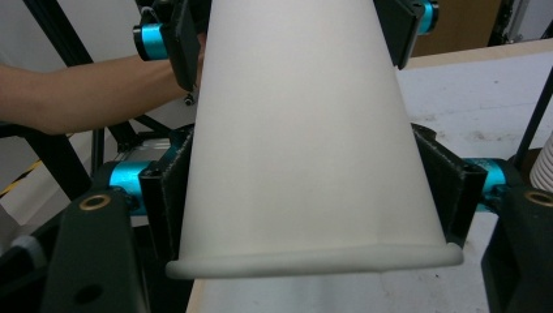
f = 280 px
**I'd like the distance from the camera to the cup located at [307, 149].
(A) 7.0 inches (B) 3.3 inches (C) 14.7 inches**
(B) 3.3 inches

**Give me the depth of pixel [206, 260].
(A) 6.0 inches (B) 2.9 inches**
(B) 2.9 inches

**Pixel [236, 101] closer than 2 inches to the lens?
(A) No (B) Yes**
(A) No

**Say the depth of pixel [170, 125].
(A) 74.6 inches (B) 45.6 inches**
(A) 74.6 inches

**Is pixel [278, 39] more remote from the camera than pixel [517, 192]?
(A) No (B) Yes**
(B) Yes

**Estimate depth: pixel [399, 183].
(A) 4.7 inches (B) 3.2 inches (C) 6.9 inches**
(B) 3.2 inches

**How far does pixel [226, 191] lie from the point of view of this shot?
(A) 3.2 inches (B) 1.7 inches**
(A) 3.2 inches

**Measure the cup located at [307, 149] to pixel [226, 191], straight line.
(A) 4.8 inches (B) 2.2 inches (C) 1.0 inches**
(C) 1.0 inches

